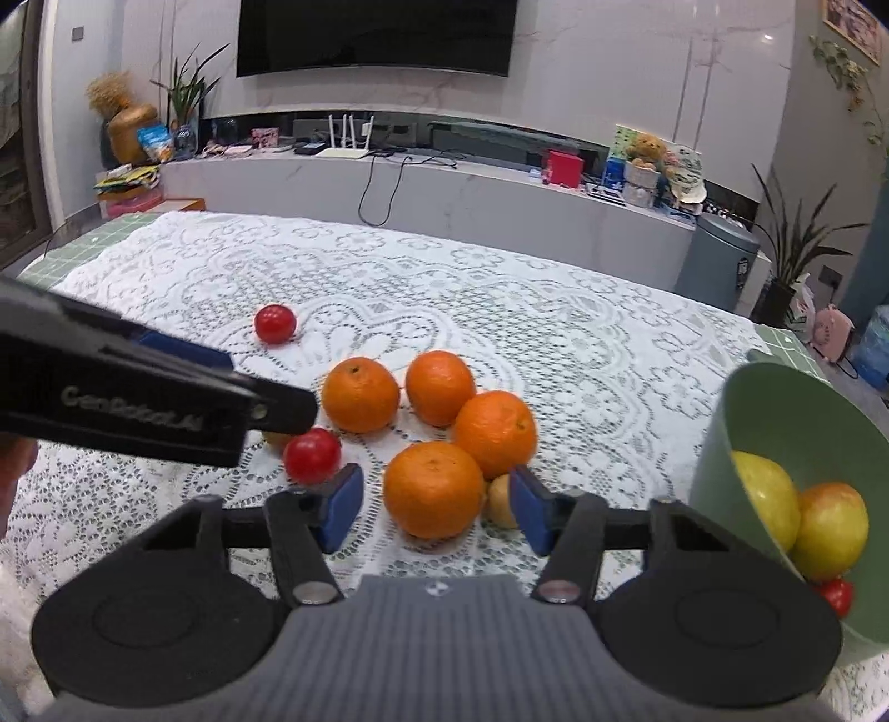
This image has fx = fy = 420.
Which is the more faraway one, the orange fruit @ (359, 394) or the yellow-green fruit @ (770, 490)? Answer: The orange fruit.
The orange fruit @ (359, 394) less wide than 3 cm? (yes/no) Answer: No.
